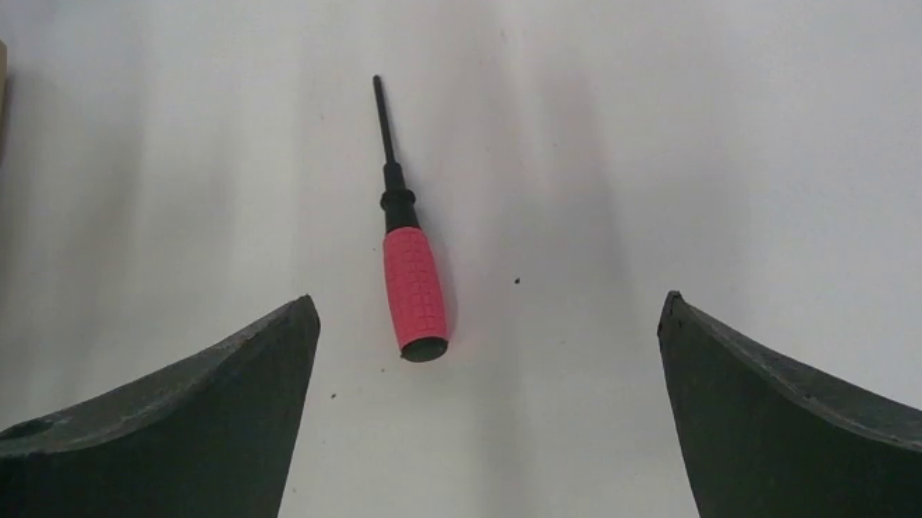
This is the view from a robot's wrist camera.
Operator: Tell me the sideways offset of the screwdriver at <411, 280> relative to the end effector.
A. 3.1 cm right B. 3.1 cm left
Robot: B
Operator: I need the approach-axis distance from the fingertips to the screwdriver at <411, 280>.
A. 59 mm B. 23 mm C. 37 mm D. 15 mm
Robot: A
